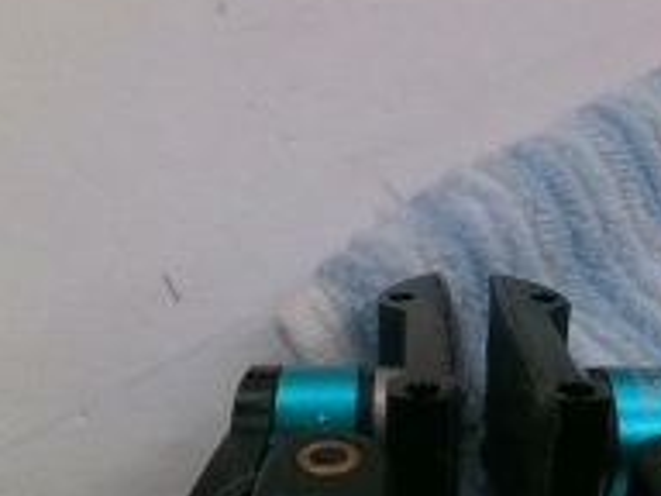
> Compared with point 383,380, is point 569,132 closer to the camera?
No.
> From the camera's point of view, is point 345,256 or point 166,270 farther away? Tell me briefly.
Point 166,270 is the farther one.
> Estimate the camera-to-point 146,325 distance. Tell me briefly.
Around 12.0 centimeters.
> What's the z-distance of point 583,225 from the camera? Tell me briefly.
About 11.2 centimeters.
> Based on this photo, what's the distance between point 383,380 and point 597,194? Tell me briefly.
Roughly 5.4 centimeters in a straight line.
